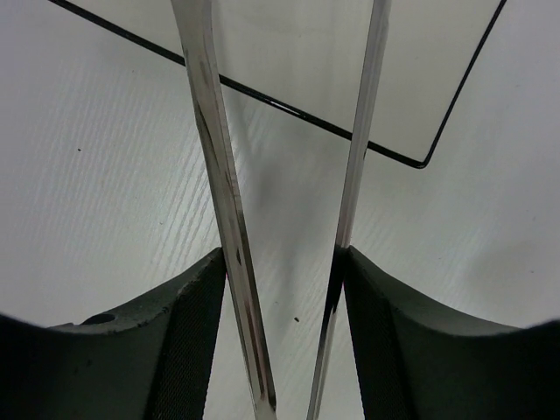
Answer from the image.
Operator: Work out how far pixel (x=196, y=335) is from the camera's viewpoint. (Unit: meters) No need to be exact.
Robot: 0.10 meters.
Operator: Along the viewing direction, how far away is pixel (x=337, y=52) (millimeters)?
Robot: 174 millimeters.
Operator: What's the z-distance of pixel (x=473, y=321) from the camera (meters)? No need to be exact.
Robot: 0.07 meters.
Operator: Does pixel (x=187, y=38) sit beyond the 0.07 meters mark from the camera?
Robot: Yep.
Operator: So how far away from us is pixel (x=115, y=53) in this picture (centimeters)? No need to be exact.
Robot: 18 centimeters.
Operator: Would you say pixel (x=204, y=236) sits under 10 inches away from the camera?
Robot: Yep.
